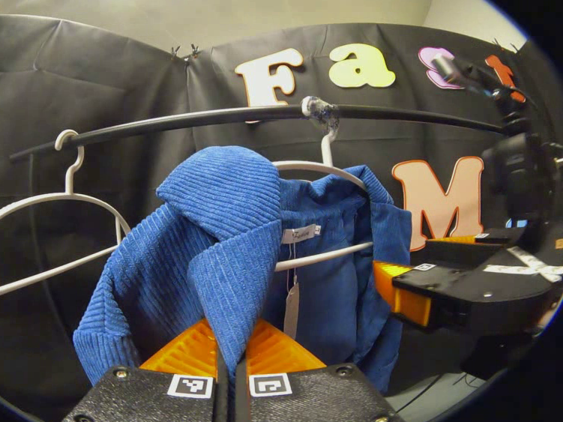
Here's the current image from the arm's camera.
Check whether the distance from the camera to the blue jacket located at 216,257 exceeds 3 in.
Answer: yep
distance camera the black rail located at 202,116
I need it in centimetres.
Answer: 21.3 cm
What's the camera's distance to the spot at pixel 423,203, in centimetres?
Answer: 59.7 cm
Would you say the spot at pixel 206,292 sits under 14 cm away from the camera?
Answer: yep
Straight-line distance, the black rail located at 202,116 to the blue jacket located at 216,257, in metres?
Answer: 0.173 m
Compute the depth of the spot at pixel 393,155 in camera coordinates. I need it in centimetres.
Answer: 62.9 cm
